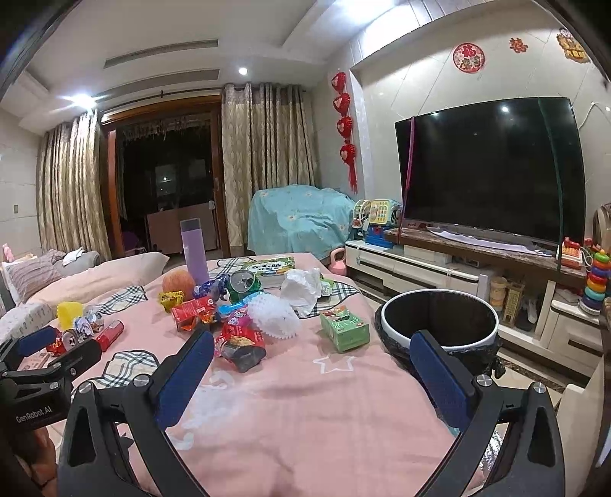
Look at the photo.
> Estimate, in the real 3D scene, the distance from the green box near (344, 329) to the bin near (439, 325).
0.238 meters
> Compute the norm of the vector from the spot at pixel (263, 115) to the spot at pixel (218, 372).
2.816 meters
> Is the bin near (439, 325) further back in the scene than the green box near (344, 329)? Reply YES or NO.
YES
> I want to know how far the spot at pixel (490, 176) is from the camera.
0.886 meters
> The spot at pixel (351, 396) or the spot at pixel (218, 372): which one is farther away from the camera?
the spot at pixel (218, 372)
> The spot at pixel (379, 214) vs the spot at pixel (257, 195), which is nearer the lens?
the spot at pixel (379, 214)
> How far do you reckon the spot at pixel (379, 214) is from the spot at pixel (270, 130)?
1.707 meters
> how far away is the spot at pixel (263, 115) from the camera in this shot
2.341 meters
